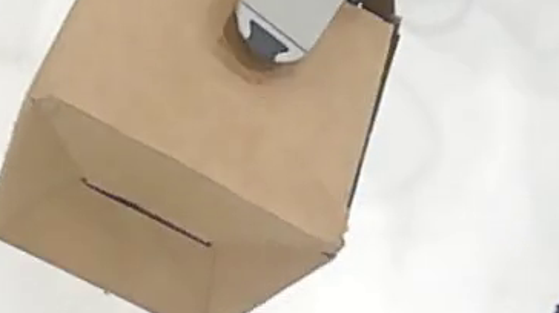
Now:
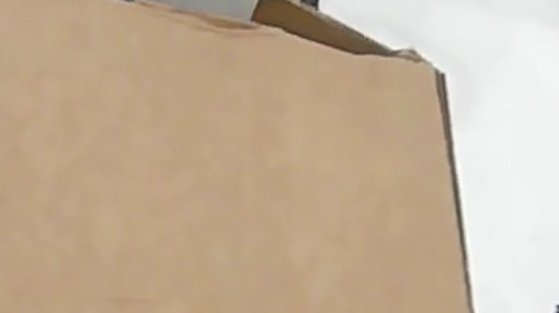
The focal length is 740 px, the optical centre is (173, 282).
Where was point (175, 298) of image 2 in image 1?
[252, 80]
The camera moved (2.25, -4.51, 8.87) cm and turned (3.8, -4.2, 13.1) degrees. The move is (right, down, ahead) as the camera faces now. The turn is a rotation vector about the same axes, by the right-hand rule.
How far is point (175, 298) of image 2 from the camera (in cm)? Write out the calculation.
Match in image 1: (252, 80)
Lens distortion: small
With the camera's turn undone = (252, 80) rotated by (-3.8, 4.2, -13.1) degrees = (263, 111)
Shift in y = 111 - 298 = -187 px
Pixels from centre = 111 - 282 = -171 px
Depth = (focal length * move down - pixels from centre * move ahead) / shift = (740 * (-4.51) - (-171) * 8.87) / (-187) = (-3337.4 - (-1516.77)) / (-187) = -1820.63 / (-187) = 9.7 cm
